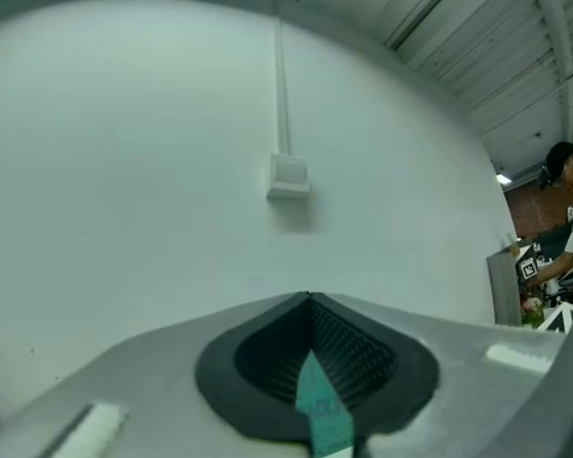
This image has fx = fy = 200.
Which has the larger distance to the camera, the spot at x=357, y=91 or the spot at x=439, y=299? -> the spot at x=357, y=91
Quick one: the spot at x=137, y=219 nearer the lens than the spot at x=378, y=259? Reply YES or NO. -> YES
Let me know the depth of the spot at x=341, y=370. Measure in millimetres. -> approx. 81 millimetres
How far would I have to move to get from the spot at x=357, y=91 to the spot at x=405, y=270 in a straight line? Measure in millimetres. -> approx. 675 millimetres
